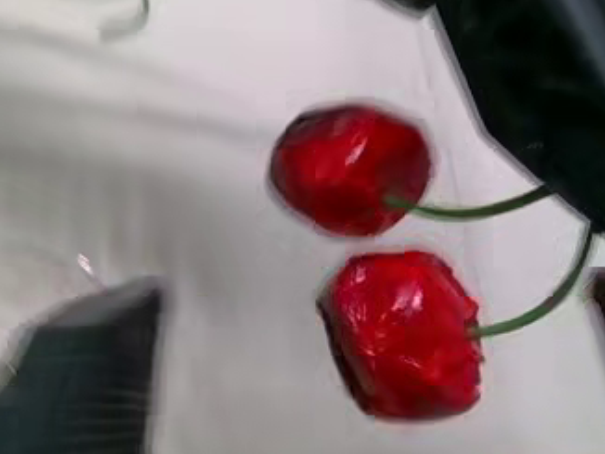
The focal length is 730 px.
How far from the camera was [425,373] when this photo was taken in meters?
0.12

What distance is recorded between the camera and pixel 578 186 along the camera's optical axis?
0.11m

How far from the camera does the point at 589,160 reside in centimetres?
10.9

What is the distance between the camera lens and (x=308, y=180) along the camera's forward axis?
12.0 cm

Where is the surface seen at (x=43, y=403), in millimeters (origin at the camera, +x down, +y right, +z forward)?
(16, -24, 66)

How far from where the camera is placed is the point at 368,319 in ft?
0.39

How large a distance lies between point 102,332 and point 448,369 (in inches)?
2.41

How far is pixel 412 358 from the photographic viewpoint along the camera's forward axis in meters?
0.12

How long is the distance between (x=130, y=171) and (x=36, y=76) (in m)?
0.06

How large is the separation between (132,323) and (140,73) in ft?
0.86

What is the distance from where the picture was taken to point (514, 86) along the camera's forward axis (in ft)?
0.38

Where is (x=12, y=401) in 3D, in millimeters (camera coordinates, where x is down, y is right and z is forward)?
(16, -27, 67)

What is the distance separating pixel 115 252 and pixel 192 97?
0.09m

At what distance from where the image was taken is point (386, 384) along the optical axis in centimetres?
11.7

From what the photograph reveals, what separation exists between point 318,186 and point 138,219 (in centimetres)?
19.1

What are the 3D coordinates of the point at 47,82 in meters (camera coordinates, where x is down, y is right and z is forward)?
(-0.061, -0.107, 0.308)

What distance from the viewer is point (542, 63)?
4.30 inches

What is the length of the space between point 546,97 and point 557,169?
0.038ft
